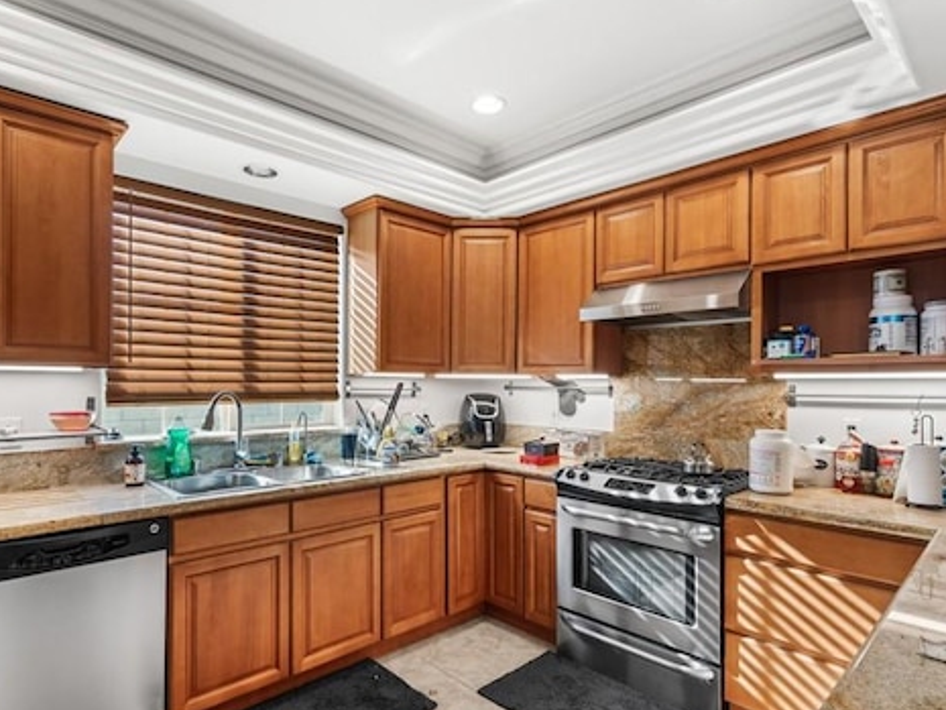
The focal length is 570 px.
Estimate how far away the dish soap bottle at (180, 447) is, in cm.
271.5
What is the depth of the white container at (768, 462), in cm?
237.5
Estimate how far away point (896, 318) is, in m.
2.328
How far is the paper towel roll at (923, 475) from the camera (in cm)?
215.8
